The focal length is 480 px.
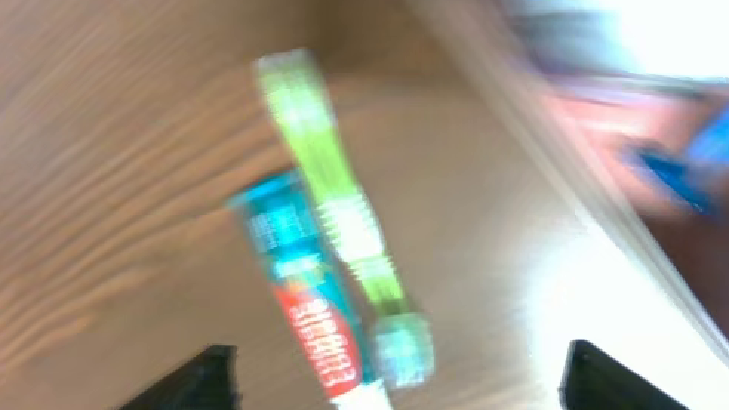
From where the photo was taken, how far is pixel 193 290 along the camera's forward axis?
0.302m

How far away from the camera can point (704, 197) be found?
0.219 meters

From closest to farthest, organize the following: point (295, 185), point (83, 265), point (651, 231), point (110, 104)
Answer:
point (651, 231) < point (295, 185) < point (110, 104) < point (83, 265)

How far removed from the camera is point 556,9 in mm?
225

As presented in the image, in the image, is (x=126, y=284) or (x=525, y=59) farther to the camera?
(x=126, y=284)

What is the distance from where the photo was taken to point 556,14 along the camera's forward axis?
0.226 m

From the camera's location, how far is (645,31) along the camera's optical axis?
216 millimetres

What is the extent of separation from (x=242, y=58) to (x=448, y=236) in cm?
15.1

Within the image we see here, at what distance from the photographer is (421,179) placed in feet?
0.835

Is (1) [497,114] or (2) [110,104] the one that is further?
(2) [110,104]

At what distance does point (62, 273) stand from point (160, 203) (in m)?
0.092

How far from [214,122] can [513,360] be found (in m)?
0.214

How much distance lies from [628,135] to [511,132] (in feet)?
0.181

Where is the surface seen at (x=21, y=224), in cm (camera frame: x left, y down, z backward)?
(22.9, 1.3, -33.0)

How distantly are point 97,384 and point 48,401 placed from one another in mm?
46

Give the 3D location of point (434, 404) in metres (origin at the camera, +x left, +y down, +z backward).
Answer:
(-0.040, 0.113, -0.271)

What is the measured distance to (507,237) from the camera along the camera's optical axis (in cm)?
24.7

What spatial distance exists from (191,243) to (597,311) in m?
0.233

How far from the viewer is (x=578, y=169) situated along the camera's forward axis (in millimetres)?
233

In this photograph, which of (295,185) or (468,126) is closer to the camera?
(468,126)

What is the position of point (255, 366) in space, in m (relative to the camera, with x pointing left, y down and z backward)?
(0.066, 0.098, -0.298)

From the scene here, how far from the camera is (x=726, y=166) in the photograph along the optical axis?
0.705ft

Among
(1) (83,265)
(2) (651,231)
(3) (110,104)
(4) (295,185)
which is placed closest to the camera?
(2) (651,231)
